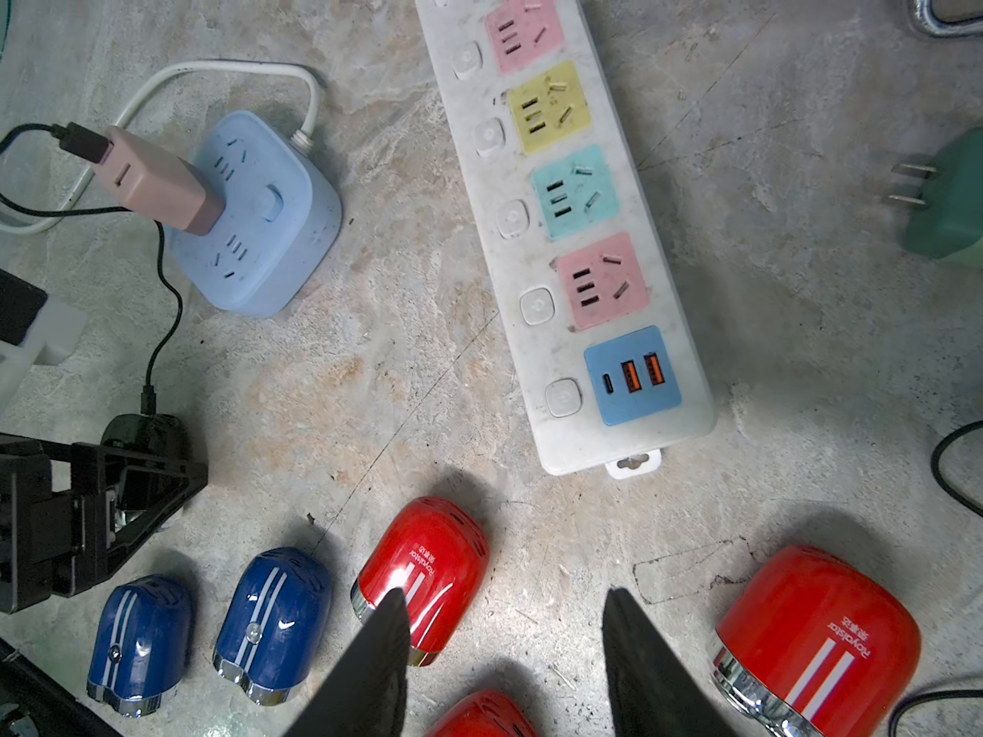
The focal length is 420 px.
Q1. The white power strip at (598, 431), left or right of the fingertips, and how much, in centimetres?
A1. right 4.3 centimetres

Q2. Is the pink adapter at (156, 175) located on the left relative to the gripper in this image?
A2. yep

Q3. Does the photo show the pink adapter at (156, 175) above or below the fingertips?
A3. above

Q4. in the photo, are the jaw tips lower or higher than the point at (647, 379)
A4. lower

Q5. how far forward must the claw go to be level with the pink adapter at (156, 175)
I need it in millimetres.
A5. 171 millimetres

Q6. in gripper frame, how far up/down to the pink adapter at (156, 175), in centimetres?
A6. up 7.5 centimetres

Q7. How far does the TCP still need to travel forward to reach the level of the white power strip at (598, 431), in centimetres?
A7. 9.5 centimetres

